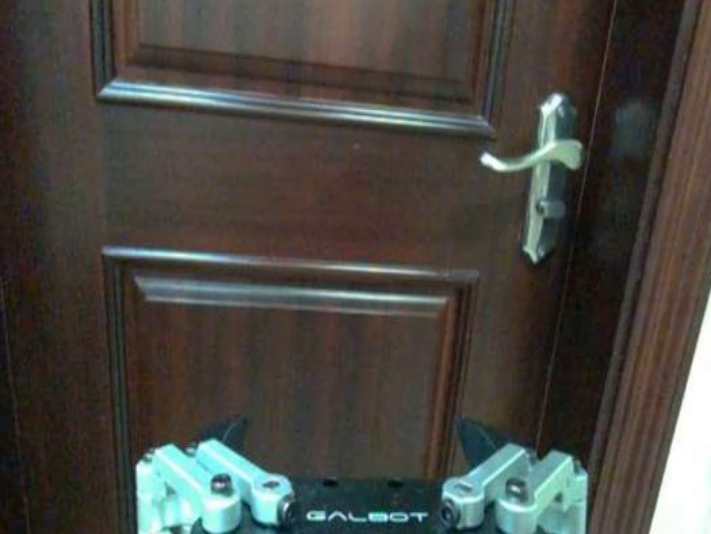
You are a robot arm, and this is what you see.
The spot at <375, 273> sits 541 millimeters from the camera.
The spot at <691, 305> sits 464 millimeters from the camera.
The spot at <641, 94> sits 473 millimeters from the camera.
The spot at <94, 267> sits 494 millimeters from the camera.
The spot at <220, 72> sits 474 millimeters from the camera.
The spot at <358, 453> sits 590 millimeters from the camera.
